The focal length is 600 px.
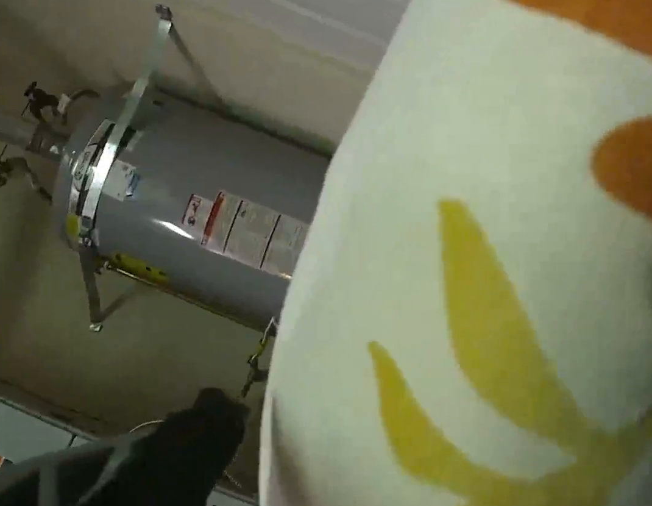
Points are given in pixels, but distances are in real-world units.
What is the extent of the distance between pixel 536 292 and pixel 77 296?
2404mm

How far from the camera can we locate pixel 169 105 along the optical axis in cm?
202.9

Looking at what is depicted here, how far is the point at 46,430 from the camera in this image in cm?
147.2

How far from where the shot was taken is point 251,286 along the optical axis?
188.5 cm

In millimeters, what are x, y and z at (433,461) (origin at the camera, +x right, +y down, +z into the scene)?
(13, 27, 74)

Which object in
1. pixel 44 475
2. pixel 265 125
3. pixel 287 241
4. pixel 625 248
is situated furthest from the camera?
pixel 265 125

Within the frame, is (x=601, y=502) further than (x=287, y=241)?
No

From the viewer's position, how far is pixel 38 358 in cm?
218.7

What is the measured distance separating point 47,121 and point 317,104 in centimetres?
101.9

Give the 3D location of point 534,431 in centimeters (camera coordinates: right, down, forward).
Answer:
(2.4, 2.1, 6.7)

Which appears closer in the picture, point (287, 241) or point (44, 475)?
point (44, 475)

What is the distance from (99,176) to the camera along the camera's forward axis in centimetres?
189.5

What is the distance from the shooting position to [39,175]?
221.2cm

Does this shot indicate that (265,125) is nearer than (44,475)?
No

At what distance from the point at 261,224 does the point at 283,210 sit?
77 mm

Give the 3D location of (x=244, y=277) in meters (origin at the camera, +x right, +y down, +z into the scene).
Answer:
(-0.258, 0.073, 1.881)

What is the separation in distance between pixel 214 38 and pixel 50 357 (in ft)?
4.128

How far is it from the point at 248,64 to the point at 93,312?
1.041 metres

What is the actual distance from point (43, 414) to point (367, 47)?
4.111 feet

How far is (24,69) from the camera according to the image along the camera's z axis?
2459 mm

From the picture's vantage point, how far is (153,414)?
213.3 centimetres

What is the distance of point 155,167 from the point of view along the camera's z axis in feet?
6.206

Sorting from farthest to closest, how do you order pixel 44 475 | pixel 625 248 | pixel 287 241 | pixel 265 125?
pixel 265 125 → pixel 287 241 → pixel 44 475 → pixel 625 248
